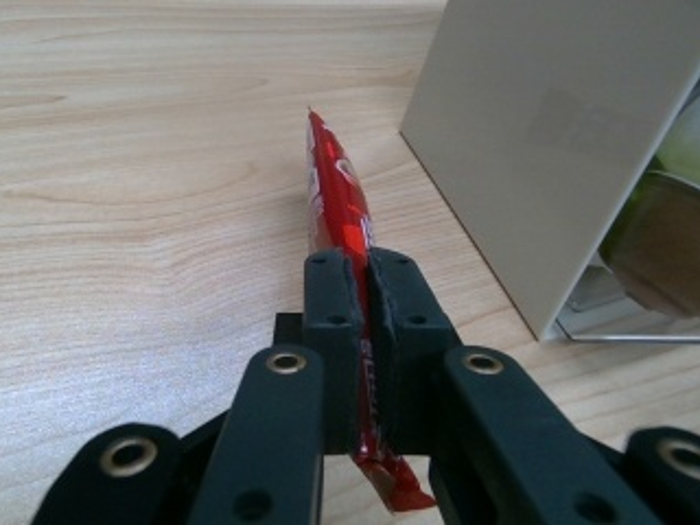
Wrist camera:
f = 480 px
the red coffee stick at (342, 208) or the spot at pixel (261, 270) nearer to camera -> the red coffee stick at (342, 208)
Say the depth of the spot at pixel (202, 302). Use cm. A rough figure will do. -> about 16 cm
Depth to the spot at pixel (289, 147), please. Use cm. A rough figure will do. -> about 22 cm
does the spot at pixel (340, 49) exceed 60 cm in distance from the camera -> no
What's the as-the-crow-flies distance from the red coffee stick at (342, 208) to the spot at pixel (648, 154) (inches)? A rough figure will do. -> about 3 in
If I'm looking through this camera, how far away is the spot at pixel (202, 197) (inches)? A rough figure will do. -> about 7 in
